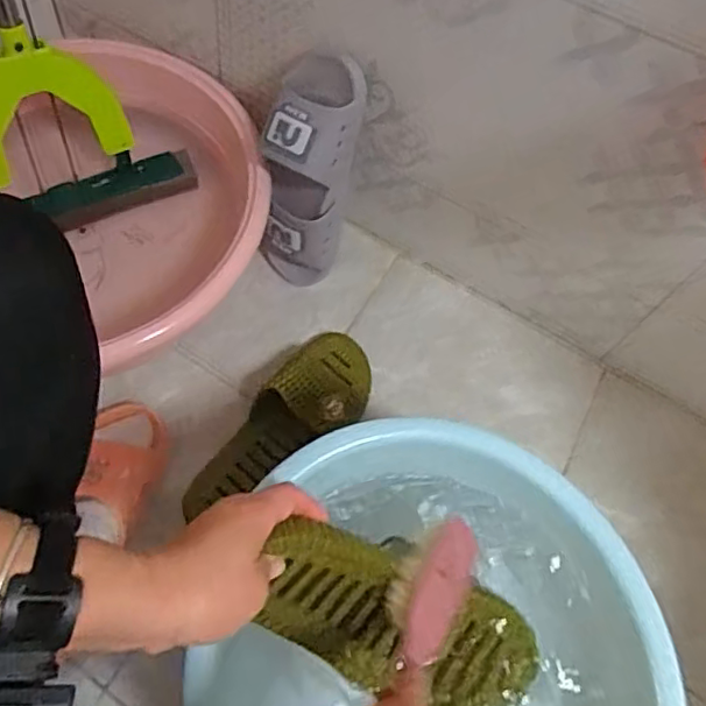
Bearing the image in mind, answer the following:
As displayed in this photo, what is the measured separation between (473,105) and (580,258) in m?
0.22

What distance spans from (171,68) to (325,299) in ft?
1.22

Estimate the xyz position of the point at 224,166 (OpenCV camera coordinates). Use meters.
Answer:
(-0.173, -0.253, 0.859)

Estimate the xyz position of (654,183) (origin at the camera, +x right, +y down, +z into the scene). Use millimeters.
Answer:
(287, -166, 635)

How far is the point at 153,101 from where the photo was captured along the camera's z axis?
0.87 m

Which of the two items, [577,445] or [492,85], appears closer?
[492,85]

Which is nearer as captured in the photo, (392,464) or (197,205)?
(392,464)

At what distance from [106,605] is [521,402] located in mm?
605

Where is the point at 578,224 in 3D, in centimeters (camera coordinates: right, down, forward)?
(24.5, -14.5, 73.0)

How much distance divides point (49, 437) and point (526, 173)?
1.721ft

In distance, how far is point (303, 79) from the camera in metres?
0.70

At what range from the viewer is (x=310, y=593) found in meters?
0.51

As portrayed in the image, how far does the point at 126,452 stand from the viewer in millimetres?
733

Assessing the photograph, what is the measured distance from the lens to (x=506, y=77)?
0.62 meters

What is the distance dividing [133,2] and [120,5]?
3.2 cm

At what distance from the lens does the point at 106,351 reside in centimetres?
66.2

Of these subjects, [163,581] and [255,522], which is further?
[255,522]

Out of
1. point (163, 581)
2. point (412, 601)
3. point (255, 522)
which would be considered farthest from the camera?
point (412, 601)

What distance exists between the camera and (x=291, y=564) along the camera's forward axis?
0.49 m

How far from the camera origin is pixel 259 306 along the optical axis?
868 mm

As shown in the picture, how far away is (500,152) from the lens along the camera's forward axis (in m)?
0.70

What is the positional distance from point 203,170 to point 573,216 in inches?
19.41

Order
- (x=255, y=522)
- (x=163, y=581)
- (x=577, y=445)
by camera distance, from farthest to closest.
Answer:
1. (x=577, y=445)
2. (x=255, y=522)
3. (x=163, y=581)
